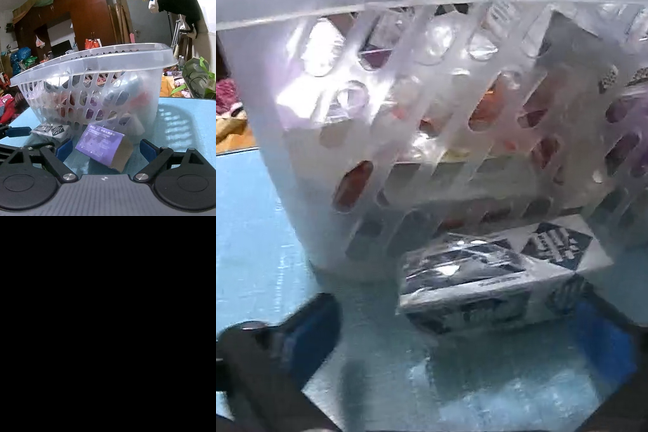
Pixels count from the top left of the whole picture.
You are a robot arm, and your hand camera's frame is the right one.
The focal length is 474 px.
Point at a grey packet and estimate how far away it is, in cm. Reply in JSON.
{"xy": [495, 283], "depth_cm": 14.4}
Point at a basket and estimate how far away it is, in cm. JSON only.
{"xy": [520, 99], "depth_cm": 15.0}
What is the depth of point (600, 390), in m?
0.14
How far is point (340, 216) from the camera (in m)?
0.17
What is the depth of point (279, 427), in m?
0.06
